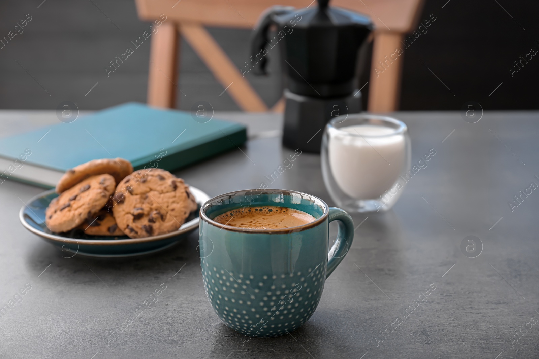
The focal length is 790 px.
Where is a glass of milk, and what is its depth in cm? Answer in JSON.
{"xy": [365, 161], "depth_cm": 70.9}
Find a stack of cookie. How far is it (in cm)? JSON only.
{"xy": [120, 200], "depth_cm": 59.3}
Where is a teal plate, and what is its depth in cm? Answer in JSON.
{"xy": [96, 242], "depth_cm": 56.7}
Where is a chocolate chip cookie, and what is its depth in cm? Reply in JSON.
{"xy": [152, 203], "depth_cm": 59.4}
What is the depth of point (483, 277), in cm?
57.6
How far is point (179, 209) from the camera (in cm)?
59.9
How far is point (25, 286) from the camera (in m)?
0.562
